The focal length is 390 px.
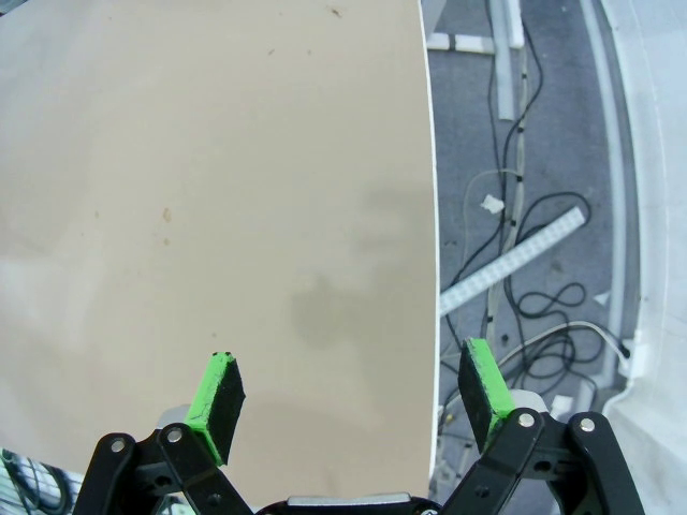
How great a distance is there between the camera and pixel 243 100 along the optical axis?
29.5 cm

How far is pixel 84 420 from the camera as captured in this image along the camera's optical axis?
1.087 feet

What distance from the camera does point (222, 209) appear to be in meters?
0.305

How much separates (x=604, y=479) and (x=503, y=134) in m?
1.223

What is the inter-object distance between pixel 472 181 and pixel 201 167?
99.1 centimetres

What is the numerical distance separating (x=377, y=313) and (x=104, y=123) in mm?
303

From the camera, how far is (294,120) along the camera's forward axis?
29.6cm

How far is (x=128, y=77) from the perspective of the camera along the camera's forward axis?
0.294 m

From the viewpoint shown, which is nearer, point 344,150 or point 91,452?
point 344,150

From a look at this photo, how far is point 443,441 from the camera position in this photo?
122.4cm

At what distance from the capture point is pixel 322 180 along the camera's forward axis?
0.987 ft

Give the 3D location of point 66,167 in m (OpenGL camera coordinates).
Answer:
(-0.272, 0.095, -0.304)

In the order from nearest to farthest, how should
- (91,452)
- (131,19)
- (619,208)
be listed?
(131,19)
(91,452)
(619,208)

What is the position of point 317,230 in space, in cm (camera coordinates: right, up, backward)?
(-2.1, 2.7, -30.5)

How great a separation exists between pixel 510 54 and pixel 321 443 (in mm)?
1275

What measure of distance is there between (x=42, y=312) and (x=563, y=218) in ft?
4.355

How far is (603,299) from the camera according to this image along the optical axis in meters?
1.149

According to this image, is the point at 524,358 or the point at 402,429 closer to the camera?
the point at 402,429

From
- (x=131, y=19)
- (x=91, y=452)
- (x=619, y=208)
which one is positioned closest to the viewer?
(x=131, y=19)

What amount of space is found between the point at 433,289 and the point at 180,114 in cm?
25.9

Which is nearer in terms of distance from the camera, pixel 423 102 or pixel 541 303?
pixel 423 102

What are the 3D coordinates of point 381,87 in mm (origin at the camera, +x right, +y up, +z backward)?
(30, 143, -292)

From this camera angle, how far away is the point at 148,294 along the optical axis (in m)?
0.314
